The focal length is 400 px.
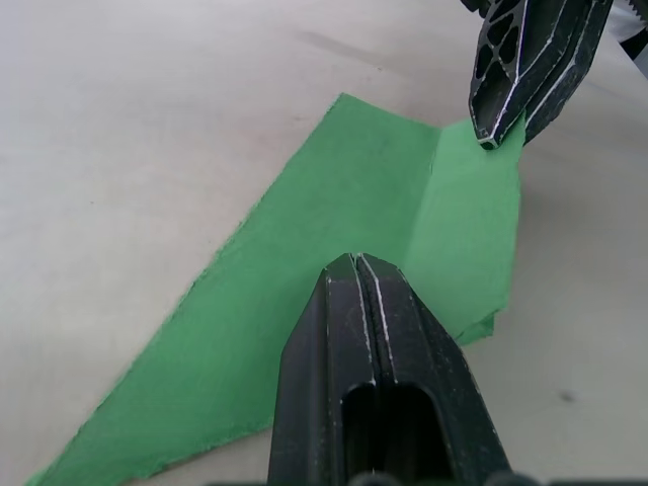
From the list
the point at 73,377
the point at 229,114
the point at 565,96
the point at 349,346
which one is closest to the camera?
the point at 349,346

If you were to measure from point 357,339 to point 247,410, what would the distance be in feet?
0.101

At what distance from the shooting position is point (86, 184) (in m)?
0.119

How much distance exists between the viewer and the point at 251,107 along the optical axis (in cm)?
15.6

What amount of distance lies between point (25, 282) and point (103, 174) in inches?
1.61

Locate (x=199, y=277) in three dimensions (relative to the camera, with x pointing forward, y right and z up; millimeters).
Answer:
(101, -31, -9)

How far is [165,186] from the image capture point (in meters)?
0.123

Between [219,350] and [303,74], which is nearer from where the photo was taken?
[219,350]

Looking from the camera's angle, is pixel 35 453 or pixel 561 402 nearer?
pixel 35 453

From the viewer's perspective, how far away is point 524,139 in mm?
116

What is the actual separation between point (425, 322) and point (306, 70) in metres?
0.150

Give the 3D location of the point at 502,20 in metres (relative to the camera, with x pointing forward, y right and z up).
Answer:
(0.121, 0.055, 0.068)

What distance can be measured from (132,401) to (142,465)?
0.54 inches

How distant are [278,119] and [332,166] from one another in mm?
37

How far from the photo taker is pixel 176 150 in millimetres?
134

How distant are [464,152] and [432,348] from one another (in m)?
0.087

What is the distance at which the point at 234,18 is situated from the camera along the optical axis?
0.678 ft

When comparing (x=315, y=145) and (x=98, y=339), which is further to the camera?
(x=315, y=145)

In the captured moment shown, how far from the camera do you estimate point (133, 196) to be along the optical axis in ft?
0.389

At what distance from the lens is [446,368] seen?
6.1 cm

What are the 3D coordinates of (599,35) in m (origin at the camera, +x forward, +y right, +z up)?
(0.112, 0.078, 0.058)

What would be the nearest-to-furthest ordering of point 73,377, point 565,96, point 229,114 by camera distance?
1. point 73,377
2. point 565,96
3. point 229,114

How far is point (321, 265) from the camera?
103mm
